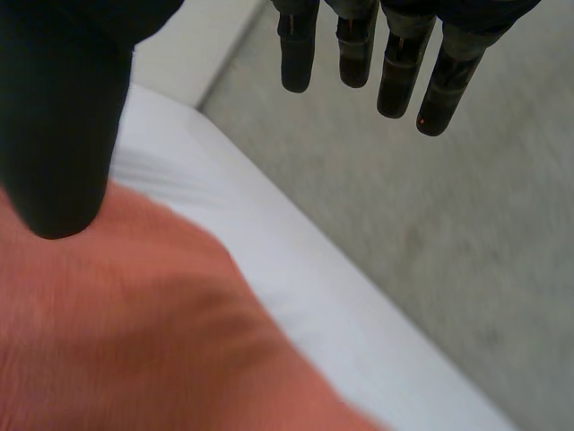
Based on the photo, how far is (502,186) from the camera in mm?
534

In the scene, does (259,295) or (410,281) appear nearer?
(259,295)

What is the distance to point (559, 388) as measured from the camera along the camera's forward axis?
481 mm

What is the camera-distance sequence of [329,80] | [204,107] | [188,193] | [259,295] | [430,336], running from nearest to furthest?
[259,295] < [188,193] < [430,336] < [329,80] < [204,107]

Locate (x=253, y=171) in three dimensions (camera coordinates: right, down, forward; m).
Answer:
(-0.064, -0.087, 0.743)

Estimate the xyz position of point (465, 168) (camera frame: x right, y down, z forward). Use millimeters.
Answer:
(291, -71, 563)

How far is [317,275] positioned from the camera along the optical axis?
50.1 cm

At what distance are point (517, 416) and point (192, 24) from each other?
2.929 ft

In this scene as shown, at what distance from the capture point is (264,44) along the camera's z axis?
0.803 metres

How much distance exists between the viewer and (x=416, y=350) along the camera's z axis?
1.651 ft

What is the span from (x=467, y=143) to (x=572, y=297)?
263mm

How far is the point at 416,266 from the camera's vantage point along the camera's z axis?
1.940ft

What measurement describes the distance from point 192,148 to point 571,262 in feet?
1.979

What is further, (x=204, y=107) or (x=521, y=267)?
(x=204, y=107)

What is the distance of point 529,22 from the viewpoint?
531mm

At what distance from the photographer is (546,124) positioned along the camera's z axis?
510mm

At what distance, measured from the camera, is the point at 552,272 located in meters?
0.493

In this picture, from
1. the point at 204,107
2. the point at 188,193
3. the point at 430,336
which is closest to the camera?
the point at 188,193

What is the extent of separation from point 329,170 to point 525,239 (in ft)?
1.120

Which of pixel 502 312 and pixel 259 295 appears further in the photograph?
pixel 502 312

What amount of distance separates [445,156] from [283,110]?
345 mm

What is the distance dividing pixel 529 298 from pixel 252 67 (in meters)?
0.701

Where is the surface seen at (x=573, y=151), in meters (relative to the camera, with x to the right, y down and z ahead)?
(0.407, -0.086, 0.492)
